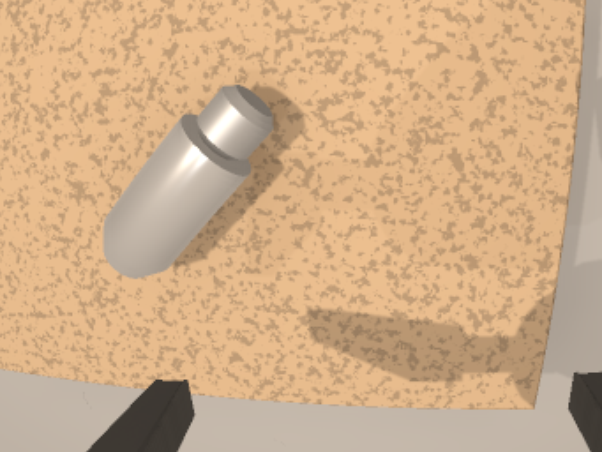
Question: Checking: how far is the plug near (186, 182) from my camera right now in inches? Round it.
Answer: 5

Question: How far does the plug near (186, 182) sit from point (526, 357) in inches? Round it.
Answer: 4

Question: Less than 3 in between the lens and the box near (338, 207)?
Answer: No.

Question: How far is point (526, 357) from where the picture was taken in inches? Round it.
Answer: 6

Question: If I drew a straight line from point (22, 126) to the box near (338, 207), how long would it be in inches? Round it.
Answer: 4

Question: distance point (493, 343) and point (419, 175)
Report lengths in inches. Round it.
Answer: 2

